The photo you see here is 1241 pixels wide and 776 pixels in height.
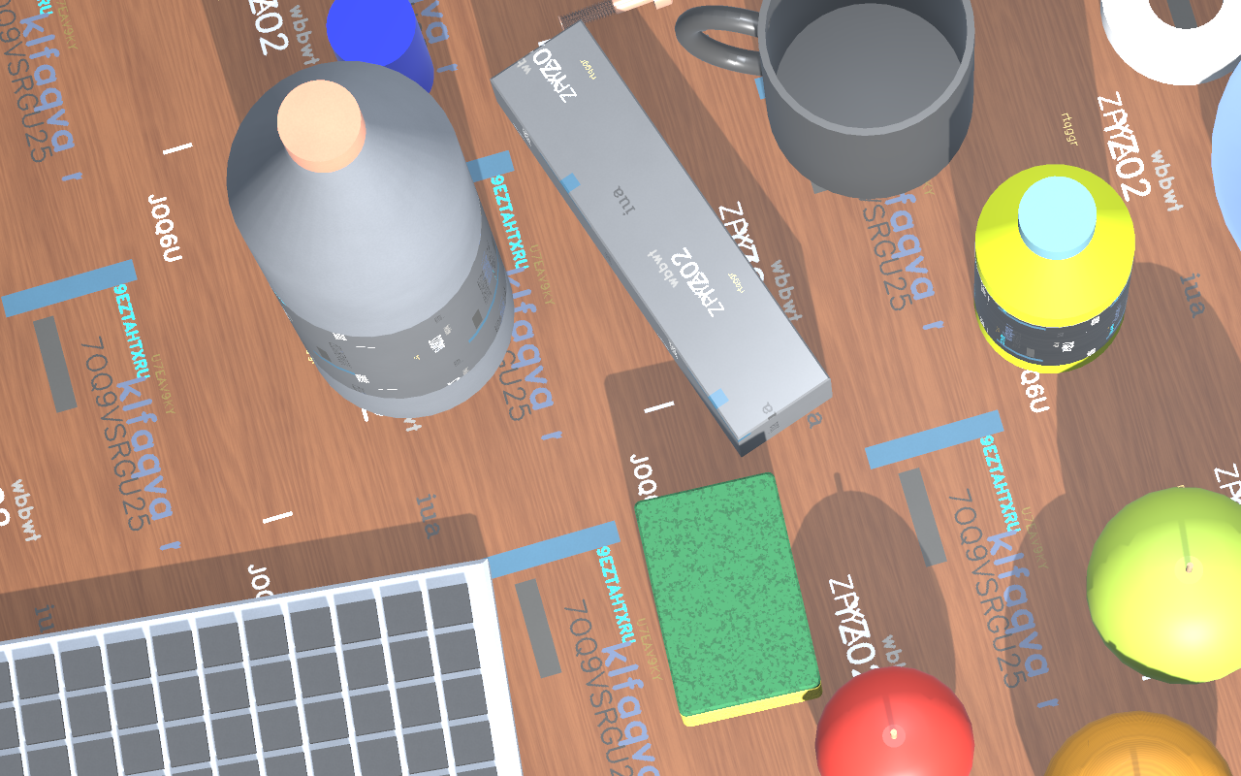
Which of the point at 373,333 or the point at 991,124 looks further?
the point at 991,124

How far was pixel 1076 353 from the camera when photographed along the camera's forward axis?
2.072 meters

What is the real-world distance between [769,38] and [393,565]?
0.266 meters

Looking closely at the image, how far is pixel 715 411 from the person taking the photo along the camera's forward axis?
2.080m

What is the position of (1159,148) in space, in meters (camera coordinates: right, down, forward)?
(0.223, -0.099, 2.119)

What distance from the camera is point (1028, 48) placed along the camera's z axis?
213.2 cm

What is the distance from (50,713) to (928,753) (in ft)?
1.176

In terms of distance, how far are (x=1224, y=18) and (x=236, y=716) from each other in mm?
495

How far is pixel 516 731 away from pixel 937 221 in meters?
0.273

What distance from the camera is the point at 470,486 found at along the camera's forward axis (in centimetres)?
210.8

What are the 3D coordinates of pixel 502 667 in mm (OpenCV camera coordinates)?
(-48, 113, 2078)

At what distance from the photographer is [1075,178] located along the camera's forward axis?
2.002 meters

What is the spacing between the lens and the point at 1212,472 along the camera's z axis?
209.0 cm

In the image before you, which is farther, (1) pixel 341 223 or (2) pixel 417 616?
(2) pixel 417 616

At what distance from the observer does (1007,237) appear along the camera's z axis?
1991 millimetres

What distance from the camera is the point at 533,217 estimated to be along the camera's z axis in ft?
6.987

